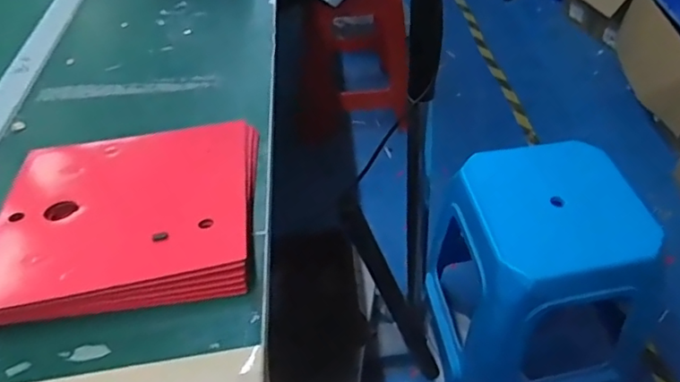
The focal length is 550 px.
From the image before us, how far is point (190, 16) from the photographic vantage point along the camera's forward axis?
0.867 metres

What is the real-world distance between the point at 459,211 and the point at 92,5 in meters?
0.681

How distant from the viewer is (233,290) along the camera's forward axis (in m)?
0.484

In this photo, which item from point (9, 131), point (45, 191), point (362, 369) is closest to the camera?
point (45, 191)

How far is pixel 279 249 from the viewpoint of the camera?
1092mm

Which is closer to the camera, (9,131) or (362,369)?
(9,131)

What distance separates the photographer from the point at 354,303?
113.8 centimetres

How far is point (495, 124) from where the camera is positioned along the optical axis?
5.630 ft

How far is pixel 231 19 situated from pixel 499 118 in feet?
3.694

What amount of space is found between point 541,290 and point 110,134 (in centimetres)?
61.7

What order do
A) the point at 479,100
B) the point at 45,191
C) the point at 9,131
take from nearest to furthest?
the point at 45,191 < the point at 9,131 < the point at 479,100

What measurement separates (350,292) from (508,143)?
824 mm

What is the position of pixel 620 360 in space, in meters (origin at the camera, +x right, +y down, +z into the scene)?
(0.602, 0.363, 1.113)

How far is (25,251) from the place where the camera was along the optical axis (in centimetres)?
52.5

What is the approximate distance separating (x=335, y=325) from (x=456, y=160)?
0.734 m

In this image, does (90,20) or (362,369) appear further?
(362,369)

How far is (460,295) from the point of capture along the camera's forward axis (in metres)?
1.296

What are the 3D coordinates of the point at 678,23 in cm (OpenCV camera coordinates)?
(100.6, -49.7, 147.2)

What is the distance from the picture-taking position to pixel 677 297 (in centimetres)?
116.3

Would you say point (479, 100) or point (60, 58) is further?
point (479, 100)

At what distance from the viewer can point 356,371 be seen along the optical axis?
3.574 feet

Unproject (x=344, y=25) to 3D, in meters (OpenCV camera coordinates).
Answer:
(0.029, -0.654, 2.142)

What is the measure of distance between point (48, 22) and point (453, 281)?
965 millimetres
